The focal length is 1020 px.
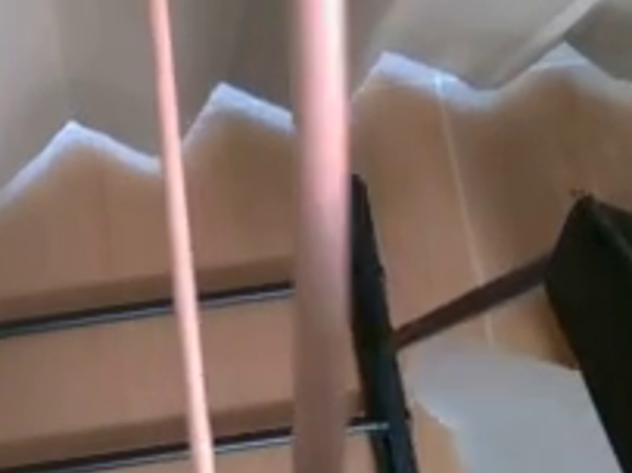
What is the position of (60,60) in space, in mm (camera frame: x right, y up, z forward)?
(-239, 166, 932)

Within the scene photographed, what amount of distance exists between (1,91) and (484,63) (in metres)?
0.50

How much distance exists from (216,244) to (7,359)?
0.28 meters

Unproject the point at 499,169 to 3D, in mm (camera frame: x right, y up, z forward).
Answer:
(208, 78, 1273)

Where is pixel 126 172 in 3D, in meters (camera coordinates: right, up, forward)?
(-0.227, 0.077, 1.192)

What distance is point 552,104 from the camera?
1.31 m

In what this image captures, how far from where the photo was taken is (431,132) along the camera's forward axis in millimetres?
1272

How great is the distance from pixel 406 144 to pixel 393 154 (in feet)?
0.06

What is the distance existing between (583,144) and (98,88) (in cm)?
60.1

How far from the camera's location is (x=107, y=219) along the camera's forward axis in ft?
3.85

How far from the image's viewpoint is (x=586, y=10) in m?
1.01

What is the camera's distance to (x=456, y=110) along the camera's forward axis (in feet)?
4.22

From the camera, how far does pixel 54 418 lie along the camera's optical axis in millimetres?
1094

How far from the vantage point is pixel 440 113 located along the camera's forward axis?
1281 millimetres

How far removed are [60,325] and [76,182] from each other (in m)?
0.18

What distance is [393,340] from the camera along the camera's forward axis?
1105 mm

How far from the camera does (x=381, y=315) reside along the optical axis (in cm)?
115.0

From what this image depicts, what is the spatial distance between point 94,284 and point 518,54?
0.51 m
